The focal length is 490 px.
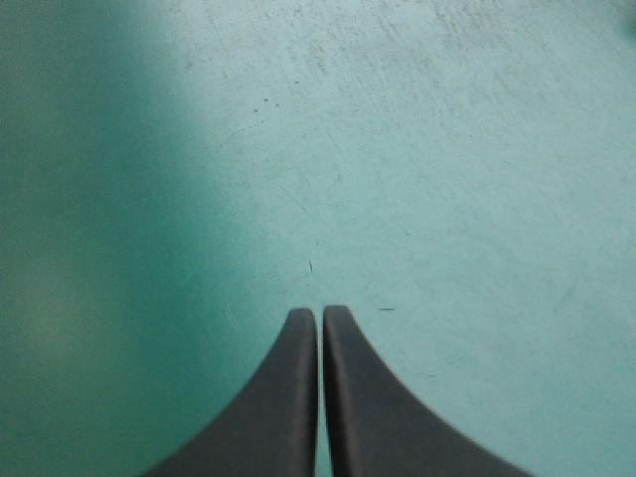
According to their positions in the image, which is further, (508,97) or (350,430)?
(508,97)

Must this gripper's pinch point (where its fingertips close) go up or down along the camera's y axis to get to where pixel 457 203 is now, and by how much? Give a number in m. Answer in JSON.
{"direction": "up", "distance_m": 0.038}

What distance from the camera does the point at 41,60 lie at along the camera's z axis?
418 millimetres

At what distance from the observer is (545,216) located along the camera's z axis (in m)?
0.303

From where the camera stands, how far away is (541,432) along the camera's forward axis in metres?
0.237

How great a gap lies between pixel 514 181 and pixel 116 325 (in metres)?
0.258

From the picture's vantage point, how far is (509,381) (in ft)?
0.824

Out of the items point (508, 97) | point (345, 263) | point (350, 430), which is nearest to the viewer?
point (350, 430)

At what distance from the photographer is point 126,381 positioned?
0.263 meters

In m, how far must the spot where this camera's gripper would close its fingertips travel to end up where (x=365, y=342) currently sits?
0.025

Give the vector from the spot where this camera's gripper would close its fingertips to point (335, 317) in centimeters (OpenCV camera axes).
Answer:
(0.3, -0.8, -1.0)

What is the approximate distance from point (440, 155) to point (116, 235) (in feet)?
0.719

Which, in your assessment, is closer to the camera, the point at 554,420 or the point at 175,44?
the point at 554,420

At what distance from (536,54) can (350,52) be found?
143 mm

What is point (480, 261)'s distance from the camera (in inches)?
11.35

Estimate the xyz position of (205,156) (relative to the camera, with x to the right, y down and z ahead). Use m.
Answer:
(-0.077, -0.041, 0.347)

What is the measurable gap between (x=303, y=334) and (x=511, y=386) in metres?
0.191

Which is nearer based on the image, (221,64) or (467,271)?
(467,271)

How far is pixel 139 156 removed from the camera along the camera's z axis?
351 millimetres

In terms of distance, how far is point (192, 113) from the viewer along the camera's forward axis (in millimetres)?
372

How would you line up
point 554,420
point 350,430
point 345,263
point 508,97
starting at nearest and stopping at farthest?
point 350,430, point 554,420, point 345,263, point 508,97

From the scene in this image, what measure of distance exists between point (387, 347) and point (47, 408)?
18.0 centimetres

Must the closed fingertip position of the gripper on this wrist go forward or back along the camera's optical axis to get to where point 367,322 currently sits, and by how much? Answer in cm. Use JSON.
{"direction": "forward", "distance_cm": 15.2}

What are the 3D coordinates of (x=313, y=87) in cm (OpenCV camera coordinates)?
(-0.1, -9.7, 37.9)

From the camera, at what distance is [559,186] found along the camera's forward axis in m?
0.314

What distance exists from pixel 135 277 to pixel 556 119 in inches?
11.78

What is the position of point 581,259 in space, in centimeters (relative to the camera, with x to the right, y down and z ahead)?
(15.4, 2.6, 28.5)
